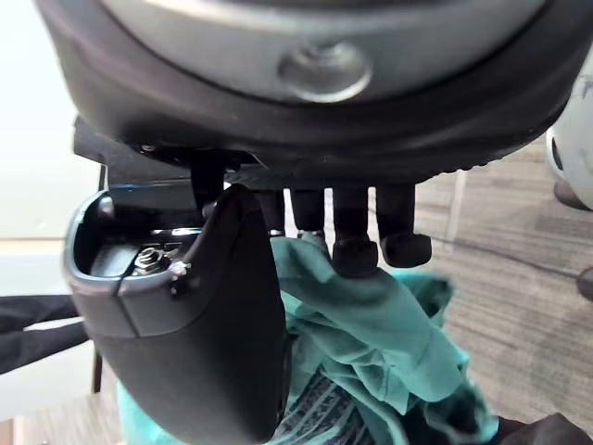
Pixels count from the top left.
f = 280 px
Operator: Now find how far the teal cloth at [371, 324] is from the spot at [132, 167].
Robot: approx 0.094 m
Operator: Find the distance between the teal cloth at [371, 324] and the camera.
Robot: 0.108 m, roughly.
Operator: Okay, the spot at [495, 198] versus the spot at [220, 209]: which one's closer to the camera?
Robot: The closer one is the spot at [220, 209].
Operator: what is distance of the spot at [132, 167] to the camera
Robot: It's 0.063 m away.
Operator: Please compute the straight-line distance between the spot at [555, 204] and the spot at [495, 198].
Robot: Close to 0.103 m.
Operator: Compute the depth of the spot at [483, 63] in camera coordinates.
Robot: It's 0.048 m away.
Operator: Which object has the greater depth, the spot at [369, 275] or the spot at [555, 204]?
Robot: The spot at [555, 204] is further away.
